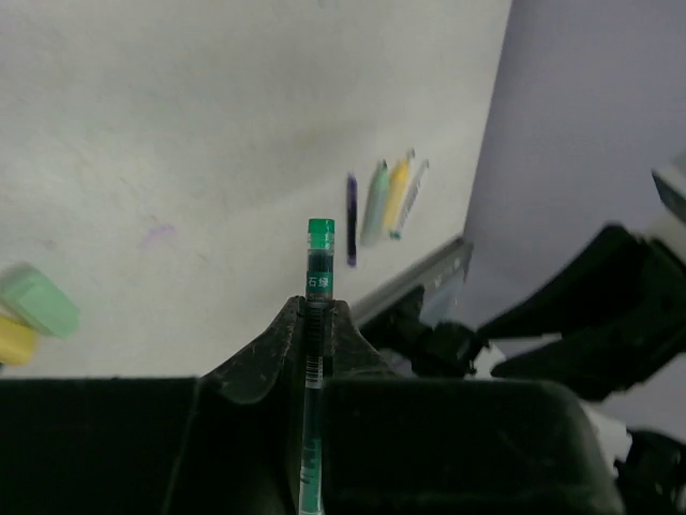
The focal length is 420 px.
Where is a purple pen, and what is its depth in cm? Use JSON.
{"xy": [351, 177], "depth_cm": 45.4}
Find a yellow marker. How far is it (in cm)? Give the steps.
Location: (401, 172)
Opposite edges: (385, 230), (404, 157)
Size in pixels = sqrt((404 - 385)**2 + (230 - 157)**2) = 75 px
Real size ~ 9.3 cm
Distance = focal length * real size / size in pixels = 420 * 9.3 / 75 = 52.1 cm
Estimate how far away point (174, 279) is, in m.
0.324
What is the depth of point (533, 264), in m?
0.777
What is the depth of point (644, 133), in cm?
59.5
